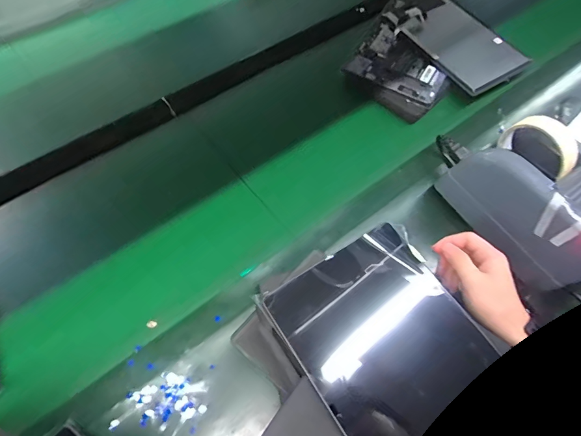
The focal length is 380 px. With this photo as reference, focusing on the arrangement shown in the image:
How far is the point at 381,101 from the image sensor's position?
0.639 metres

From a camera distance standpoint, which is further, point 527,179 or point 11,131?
point 11,131

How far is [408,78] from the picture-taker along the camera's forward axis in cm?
64.5

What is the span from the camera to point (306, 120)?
2.214 ft

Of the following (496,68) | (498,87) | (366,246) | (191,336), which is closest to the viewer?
(366,246)

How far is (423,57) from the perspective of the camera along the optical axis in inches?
26.13

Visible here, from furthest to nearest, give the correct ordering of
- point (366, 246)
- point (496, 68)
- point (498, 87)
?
point (496, 68), point (498, 87), point (366, 246)

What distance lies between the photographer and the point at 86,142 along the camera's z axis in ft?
2.247

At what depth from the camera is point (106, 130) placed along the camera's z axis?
0.680 metres

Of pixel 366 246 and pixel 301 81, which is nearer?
pixel 366 246

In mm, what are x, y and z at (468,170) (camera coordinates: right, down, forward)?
(227, -61, 475)

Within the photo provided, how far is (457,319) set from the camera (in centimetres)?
38.6

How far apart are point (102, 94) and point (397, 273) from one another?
818mm

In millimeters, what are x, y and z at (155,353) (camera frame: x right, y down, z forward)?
(-158, 159, 452)

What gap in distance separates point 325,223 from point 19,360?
17.77 inches

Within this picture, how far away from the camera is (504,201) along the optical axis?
17.83 inches

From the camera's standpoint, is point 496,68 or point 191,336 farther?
point 496,68

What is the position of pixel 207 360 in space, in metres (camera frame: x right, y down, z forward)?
(-0.097, 0.168, 0.452)

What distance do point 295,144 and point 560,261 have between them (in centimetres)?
42.9

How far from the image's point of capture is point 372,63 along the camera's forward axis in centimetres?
67.1

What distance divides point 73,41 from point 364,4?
0.615 m

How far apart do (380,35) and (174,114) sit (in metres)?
0.400

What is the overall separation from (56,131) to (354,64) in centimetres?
63.6
